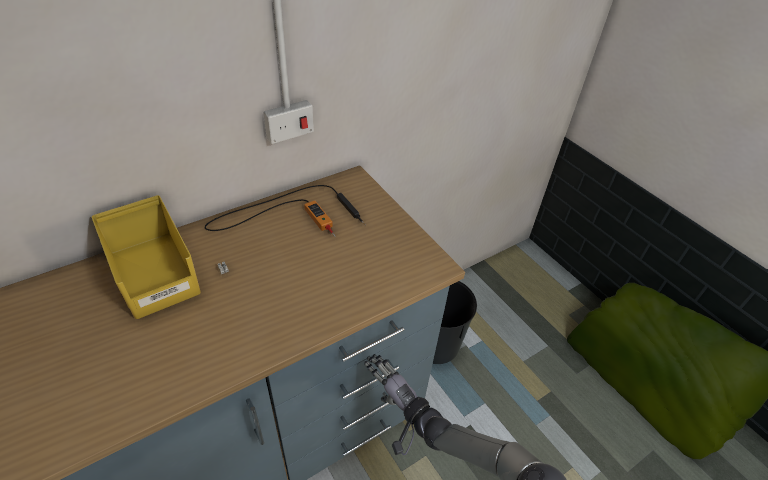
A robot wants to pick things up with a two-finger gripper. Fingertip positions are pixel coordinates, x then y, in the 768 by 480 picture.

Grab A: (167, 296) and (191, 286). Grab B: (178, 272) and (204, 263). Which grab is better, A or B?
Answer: B

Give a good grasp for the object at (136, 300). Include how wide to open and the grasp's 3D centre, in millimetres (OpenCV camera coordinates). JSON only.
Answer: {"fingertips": [[110, 299], [138, 287]], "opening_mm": 55, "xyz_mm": [-525, 108, 1031]}

